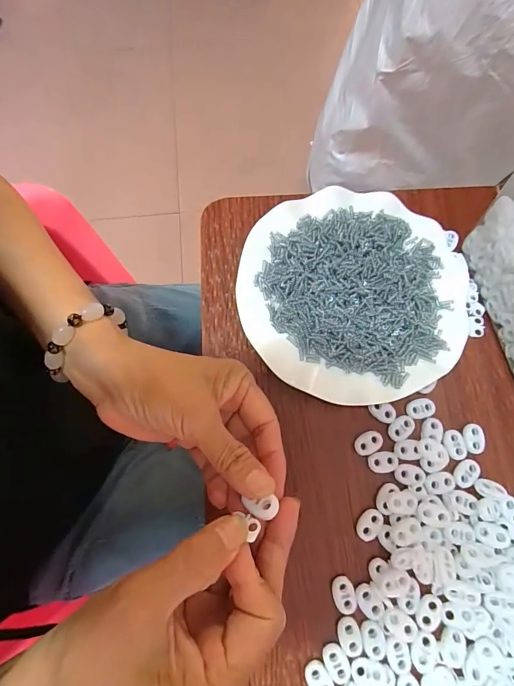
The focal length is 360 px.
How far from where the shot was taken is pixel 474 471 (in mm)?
274

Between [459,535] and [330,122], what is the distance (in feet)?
2.170

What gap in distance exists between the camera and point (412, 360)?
0.930ft

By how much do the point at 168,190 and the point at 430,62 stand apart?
5.521ft

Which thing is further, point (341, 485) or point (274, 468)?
point (341, 485)

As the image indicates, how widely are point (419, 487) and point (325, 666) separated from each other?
0.446 feet

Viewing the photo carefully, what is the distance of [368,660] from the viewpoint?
0.241 m

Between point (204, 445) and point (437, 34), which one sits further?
point (437, 34)

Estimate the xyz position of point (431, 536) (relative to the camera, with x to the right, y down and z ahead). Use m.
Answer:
(0.127, 0.140, 0.260)

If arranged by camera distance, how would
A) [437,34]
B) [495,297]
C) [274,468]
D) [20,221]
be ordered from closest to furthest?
[274,468] → [20,221] → [495,297] → [437,34]

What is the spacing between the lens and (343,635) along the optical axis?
9.72 inches

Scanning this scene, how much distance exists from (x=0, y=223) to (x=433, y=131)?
55.7 cm

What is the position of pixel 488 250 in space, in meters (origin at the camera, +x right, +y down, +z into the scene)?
(0.192, -0.077, 0.298)

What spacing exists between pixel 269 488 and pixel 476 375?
0.218 meters

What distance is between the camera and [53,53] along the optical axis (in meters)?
1.352

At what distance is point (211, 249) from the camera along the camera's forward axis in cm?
33.0

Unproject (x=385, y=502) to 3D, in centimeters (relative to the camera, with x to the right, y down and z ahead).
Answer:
(9.6, 11.9, 26.8)

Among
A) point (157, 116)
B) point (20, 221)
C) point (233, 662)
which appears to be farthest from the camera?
point (157, 116)

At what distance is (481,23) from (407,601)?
533mm

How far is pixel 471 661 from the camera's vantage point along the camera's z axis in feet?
0.784

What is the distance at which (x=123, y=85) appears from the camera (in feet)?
4.922

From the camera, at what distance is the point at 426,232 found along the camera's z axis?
0.312 m

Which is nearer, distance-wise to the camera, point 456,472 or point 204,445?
point 204,445
